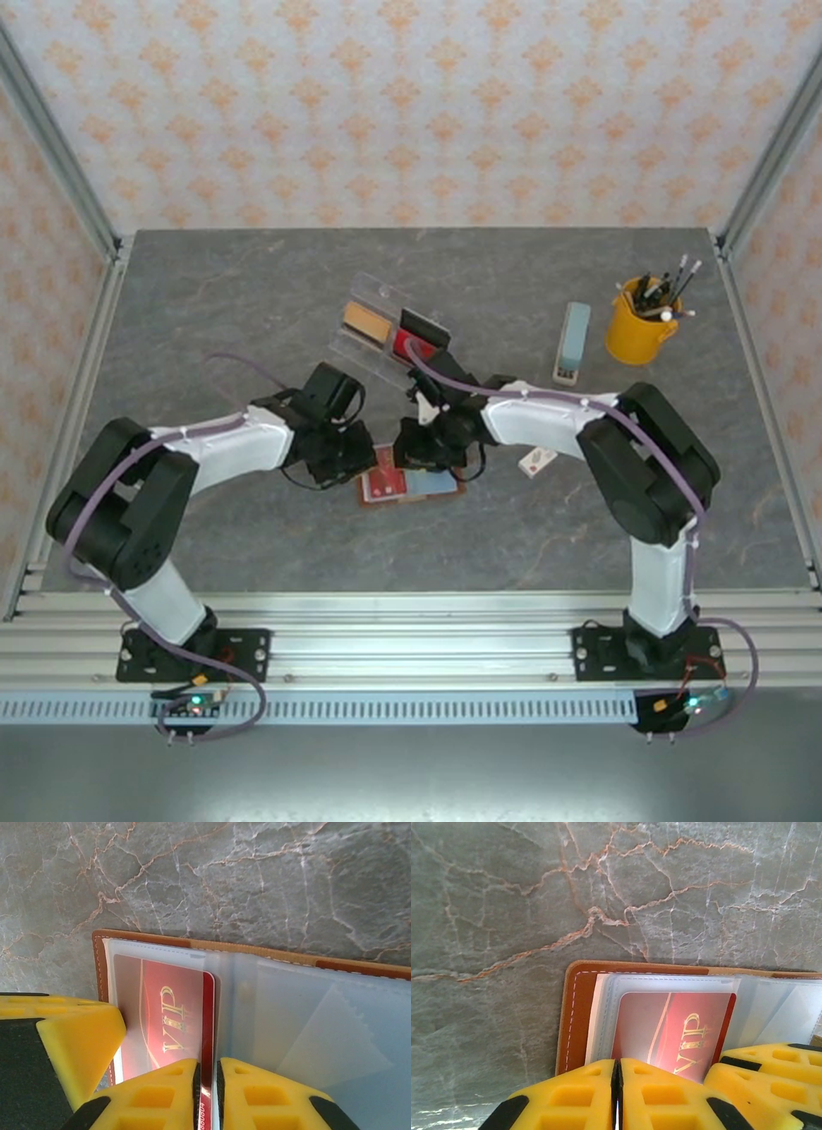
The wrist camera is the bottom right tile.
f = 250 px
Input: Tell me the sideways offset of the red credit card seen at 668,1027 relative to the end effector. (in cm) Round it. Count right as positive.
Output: 2
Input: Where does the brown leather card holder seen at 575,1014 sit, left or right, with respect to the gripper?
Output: left
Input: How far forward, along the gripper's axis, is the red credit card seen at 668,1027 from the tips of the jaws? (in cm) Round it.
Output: 1
